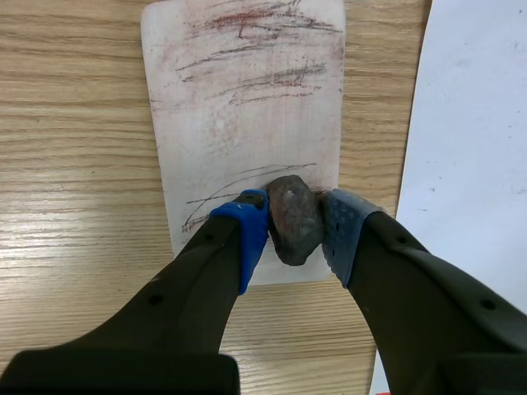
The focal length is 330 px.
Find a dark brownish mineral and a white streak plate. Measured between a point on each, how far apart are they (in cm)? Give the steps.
Dark brownish mineral: at (292, 218), depth: about 11.6 cm
White streak plate: at (244, 108), depth: about 9.8 cm
Gap in the image plane: about 3.8 cm
Depth gap = 11.6 - 9.8 = 1.8 cm
Straight-line distance = sqrt(gap in the image plane^2 + depth gap^2) = sqrt(3.8^2 + 1.8^2) = 4.2 cm
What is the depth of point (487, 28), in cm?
11.0
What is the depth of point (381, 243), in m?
0.094
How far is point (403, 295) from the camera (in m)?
0.087
